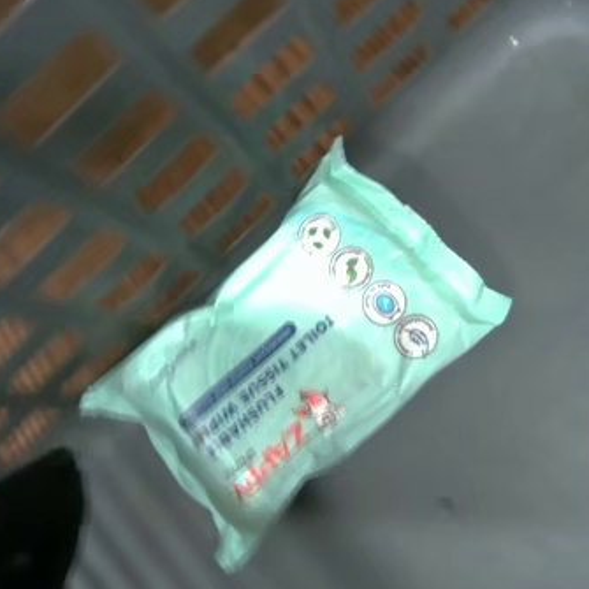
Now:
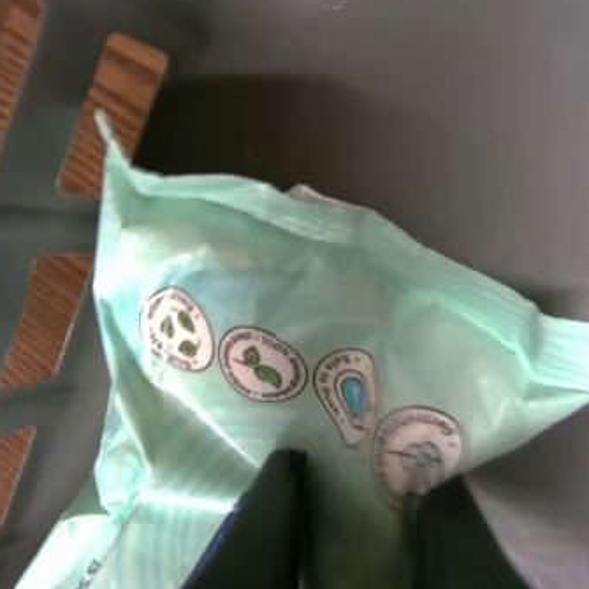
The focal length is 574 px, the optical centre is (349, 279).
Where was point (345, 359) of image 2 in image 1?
[388, 286]
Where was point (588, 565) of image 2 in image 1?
[453, 436]
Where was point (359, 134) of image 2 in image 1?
[419, 198]
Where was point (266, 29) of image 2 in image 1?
[395, 136]
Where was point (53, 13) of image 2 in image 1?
[337, 102]
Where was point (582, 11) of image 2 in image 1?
[532, 186]
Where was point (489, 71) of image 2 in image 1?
[486, 195]
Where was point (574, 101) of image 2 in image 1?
[516, 221]
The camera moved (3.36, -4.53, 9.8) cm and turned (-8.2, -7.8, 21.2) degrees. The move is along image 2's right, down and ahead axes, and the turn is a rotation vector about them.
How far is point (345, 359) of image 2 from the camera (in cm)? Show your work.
Same point in image 1: (388, 286)
Lens distortion: small
Without the rotation = (388, 286) rotated by (8.2, 7.8, -21.2) degrees = (451, 175)
Parallax in y = 175 - 359 = -184 px
Pixels from centre = 175 - 279 = -104 px
Depth = (focal length * move down - pixels from centre * move ahead) / parallax = (574 * (-4.53) - (-104) * 9.8) / (-184) = (-2600.22 - (-1019.2)) / (-184) = -1581.02 / (-184) = 8.6 cm
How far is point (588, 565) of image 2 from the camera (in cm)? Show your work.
Same point in image 1: (453, 436)
Lens distortion: small
Without the rotation = (453, 436) rotated by (8.2, 7.8, -21.2) degrees = (567, 294)
Parallax in y = 294 - 565 = -271 px
Pixels from centre = 294 - 279 = 15 px
Depth = (focal length * move down - pixels from centre * move ahead) / parallax = (574 * (-4.53) - 15 * 9.8) / (-271) = (-2600.22 - 147) / (-271) = -2747.22 / (-271) = 10.1 cm
